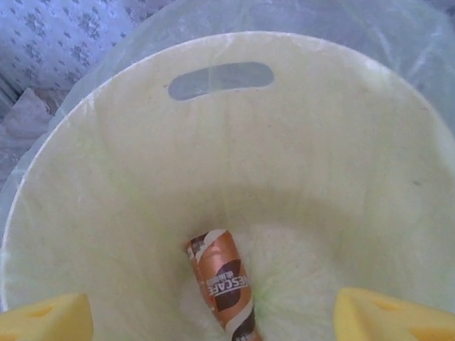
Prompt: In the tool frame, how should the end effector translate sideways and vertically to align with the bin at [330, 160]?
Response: In gripper coordinates, pointing the fingers straight at the bin at [330, 160] calls for a shift of 10.9 cm to the right and 6.2 cm down.

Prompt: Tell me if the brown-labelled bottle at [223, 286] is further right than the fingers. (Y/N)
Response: Y.

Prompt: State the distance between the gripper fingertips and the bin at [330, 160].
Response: The fingertips are 26.4 cm from the bin at [330, 160].

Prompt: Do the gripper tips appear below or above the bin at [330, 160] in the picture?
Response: The gripper tips appear below the bin at [330, 160] in the picture.

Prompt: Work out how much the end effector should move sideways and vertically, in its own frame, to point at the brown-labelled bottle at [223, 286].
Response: To line the gripper up with the brown-labelled bottle at [223, 286] in its own frame, it should move 1.7 cm to the right and 22.2 cm down.

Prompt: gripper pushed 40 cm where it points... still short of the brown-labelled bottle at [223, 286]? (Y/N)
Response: N.

